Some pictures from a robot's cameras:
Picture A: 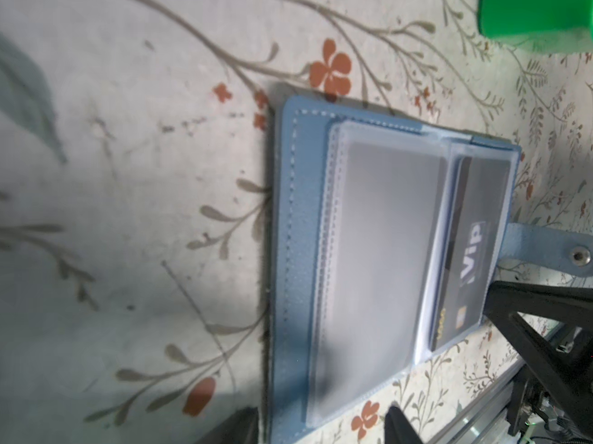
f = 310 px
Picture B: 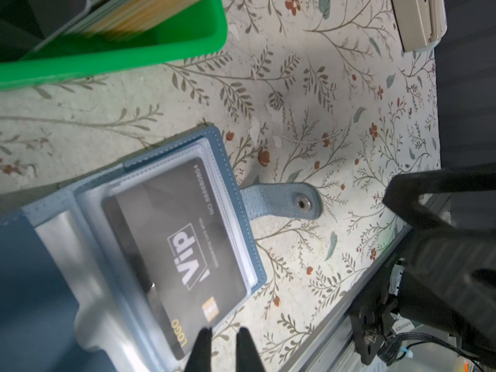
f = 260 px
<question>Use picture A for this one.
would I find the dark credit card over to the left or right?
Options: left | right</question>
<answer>right</answer>
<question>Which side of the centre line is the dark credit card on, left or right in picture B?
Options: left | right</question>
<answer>left</answer>
